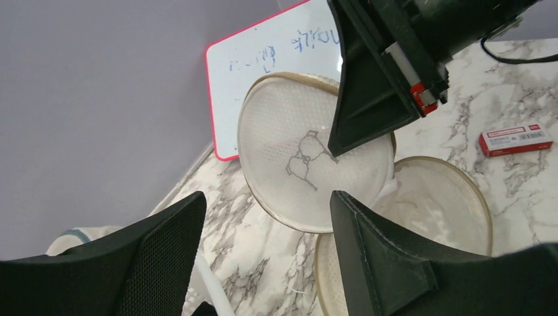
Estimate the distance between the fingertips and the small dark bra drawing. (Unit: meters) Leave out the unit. 0.116
